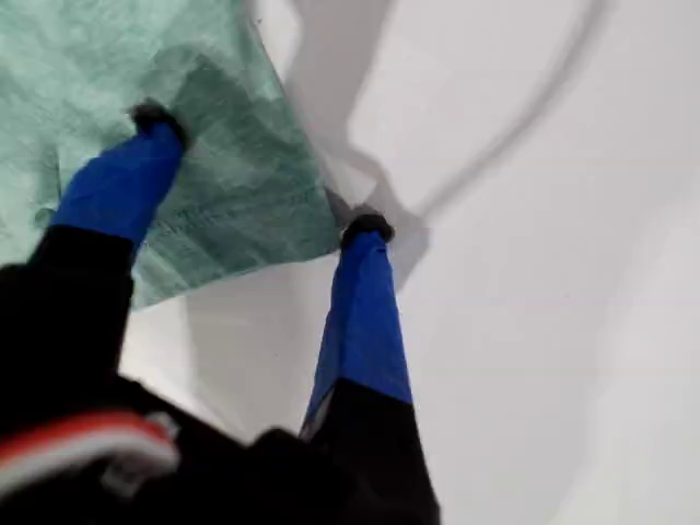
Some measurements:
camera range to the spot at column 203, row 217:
16 centimetres.
